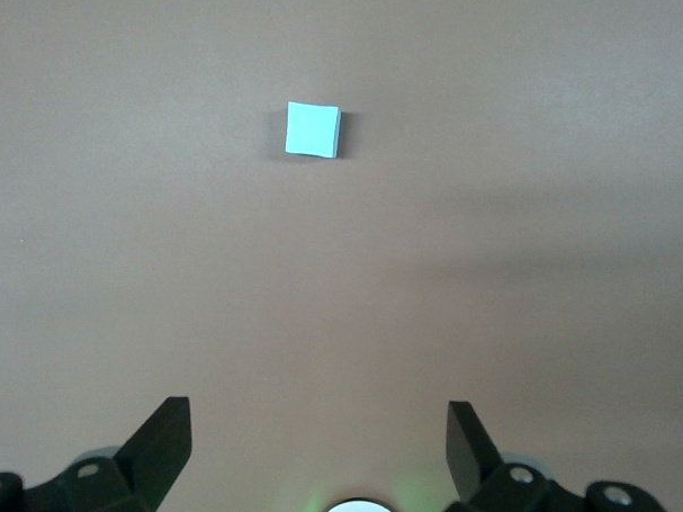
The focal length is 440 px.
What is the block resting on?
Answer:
A plain greyish surface
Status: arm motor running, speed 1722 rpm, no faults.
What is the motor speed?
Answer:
The motor speed is 1722 rpm.
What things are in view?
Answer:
A light blue block, a plain greyish surface, two black gripper fingers and part of a round white shape at the bottom edge.
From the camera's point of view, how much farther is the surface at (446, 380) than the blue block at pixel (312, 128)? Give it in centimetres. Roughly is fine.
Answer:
Roughly 11 centimetres.
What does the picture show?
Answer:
A small light blue block sits on a plain greyish surface, with two black gripper fingers at the bottom edge of the view.
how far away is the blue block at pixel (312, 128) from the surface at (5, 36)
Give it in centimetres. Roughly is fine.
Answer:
I get 43 centimetres.
